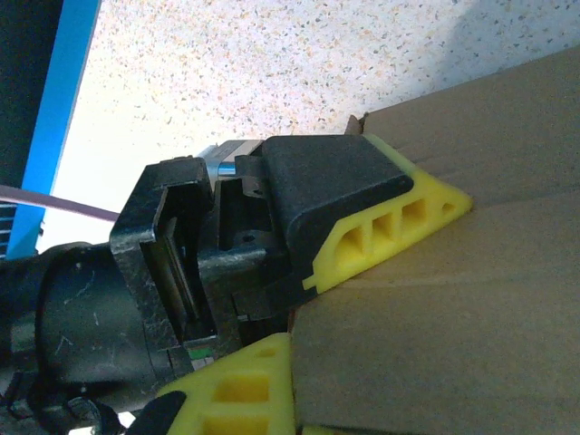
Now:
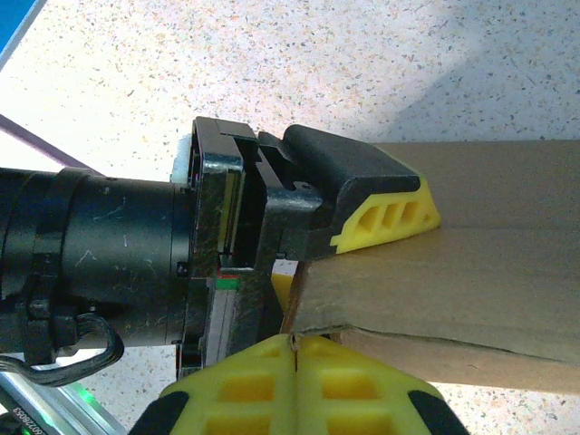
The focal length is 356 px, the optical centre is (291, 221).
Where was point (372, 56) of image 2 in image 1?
[395, 8]
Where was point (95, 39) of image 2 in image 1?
[130, 79]
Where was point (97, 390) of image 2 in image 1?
hidden
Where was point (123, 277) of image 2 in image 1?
moved
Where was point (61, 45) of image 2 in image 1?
[106, 94]
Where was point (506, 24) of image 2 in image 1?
out of view
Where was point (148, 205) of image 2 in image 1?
moved
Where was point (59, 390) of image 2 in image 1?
hidden
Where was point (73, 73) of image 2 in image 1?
[121, 116]
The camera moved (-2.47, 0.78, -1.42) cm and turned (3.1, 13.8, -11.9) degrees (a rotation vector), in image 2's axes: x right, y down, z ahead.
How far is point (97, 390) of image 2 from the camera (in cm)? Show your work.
Match in image 1: hidden, so can't triangulate
Depth: about 30.3 cm
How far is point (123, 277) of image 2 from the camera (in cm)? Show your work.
Match in image 1: it moved, so can't triangulate
Depth: about 9.5 cm
